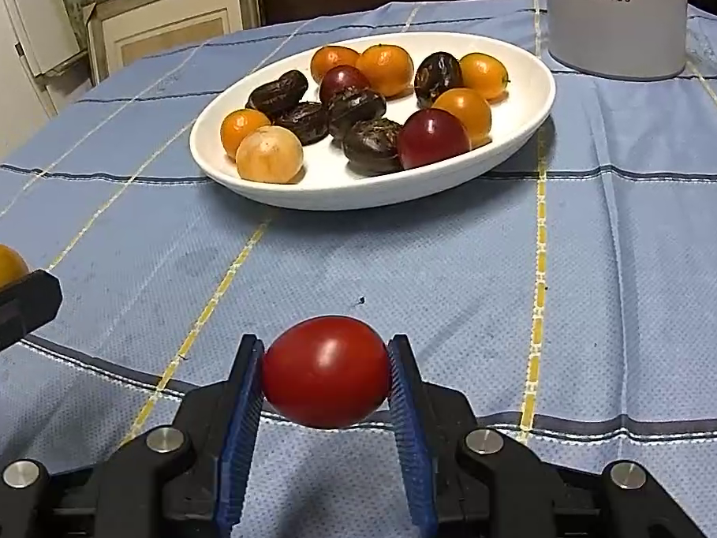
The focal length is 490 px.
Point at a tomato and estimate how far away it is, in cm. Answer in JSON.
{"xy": [326, 372], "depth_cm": 10.3}
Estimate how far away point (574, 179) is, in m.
0.26
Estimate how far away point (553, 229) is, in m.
0.23
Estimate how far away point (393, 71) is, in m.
0.36
